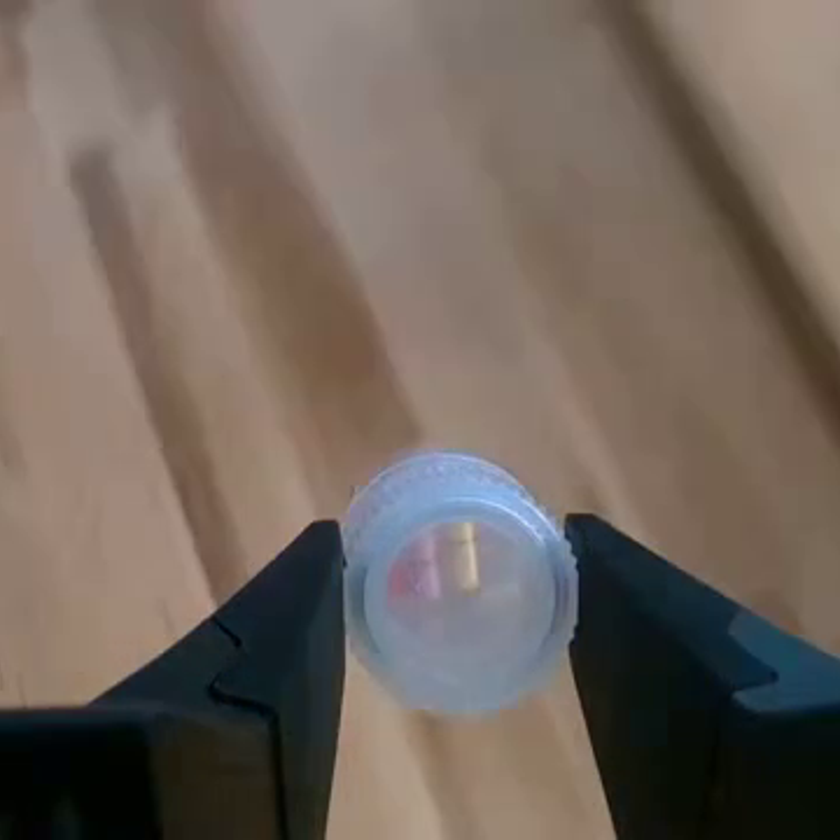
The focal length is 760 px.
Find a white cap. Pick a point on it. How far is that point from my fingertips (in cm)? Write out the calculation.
Where the fingertips would meet: at (456, 549), depth ≈ 10.9 cm
White cap: at (458, 584), depth ≈ 9.4 cm
Forward = object depth - fingertip depth = 9.4 - 10.9 = -1.5 cm
Right of the fingertips ≈ -0.1 cm
Down from the fingertips ≈ 0.2 cm
Straight-line distance = sqrt(forward^2 + right^2 + down^2) = sqrt((-1.5)^2 + (-0.1)^2 + 0.2^2) = 1.5 cm
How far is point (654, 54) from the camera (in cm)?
27.3
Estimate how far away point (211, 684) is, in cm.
6.1
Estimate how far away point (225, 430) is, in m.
0.27
